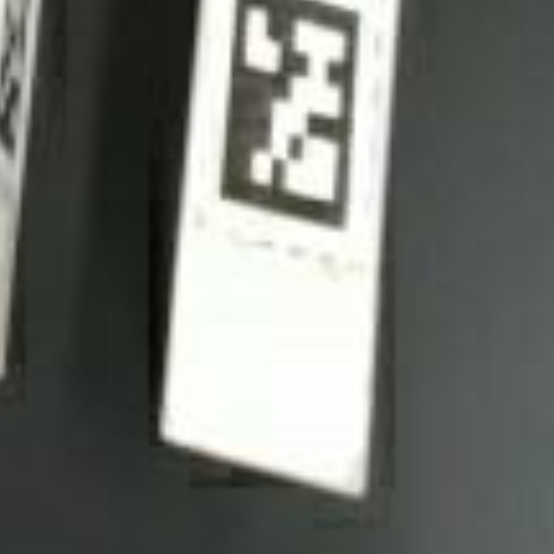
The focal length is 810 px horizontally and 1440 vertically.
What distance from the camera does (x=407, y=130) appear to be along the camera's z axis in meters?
0.159

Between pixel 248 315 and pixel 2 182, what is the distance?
0.142 ft

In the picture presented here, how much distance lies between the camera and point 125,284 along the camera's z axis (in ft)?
0.486

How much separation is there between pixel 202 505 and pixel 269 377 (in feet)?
0.109

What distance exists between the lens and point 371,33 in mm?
127

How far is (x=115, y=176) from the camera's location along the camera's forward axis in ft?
0.489

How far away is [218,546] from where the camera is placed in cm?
14.9

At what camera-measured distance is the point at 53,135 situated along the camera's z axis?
147 mm

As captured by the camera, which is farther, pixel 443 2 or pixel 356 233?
pixel 443 2

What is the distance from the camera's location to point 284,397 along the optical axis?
0.122 meters

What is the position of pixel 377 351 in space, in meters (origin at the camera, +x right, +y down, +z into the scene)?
(0.019, 0.008, 0.156)

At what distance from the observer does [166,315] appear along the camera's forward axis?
149 mm

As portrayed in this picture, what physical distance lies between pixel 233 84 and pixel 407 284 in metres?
0.050

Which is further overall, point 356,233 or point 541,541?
point 541,541

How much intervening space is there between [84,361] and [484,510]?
0.249 ft

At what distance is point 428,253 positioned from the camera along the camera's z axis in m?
0.158

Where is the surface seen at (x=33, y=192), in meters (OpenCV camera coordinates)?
(-0.045, -0.009, 0.146)

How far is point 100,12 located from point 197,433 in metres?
0.056

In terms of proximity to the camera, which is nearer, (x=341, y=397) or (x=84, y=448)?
(x=341, y=397)

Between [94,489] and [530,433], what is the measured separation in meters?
0.082

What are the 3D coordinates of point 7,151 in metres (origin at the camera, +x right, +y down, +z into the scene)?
(-0.045, -0.012, 0.131)
